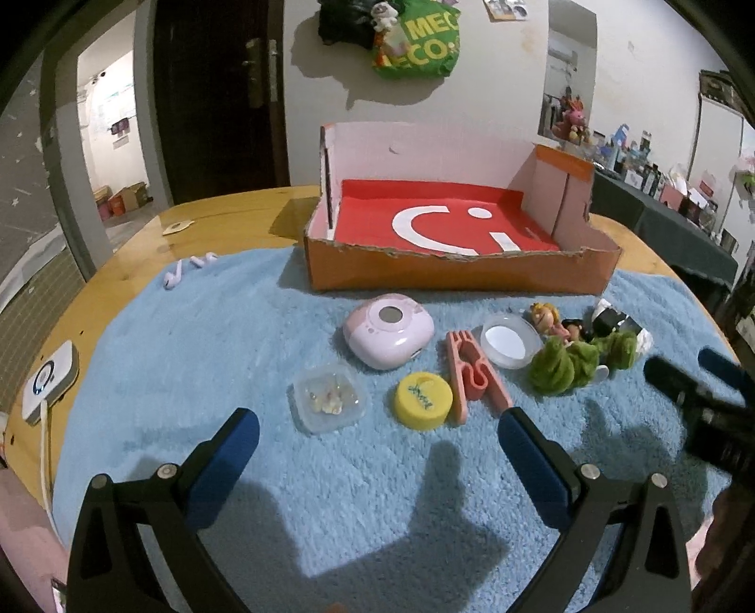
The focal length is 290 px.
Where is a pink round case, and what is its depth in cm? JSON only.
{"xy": [387, 336], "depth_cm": 14.9}
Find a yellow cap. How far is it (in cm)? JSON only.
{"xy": [424, 401], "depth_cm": 13.2}
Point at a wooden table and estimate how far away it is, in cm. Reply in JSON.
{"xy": [227, 208], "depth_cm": 41.4}
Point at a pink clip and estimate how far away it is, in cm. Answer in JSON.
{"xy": [472, 377], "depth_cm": 14.0}
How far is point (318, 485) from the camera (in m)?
0.112
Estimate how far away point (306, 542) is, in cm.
9.3
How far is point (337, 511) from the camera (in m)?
0.104
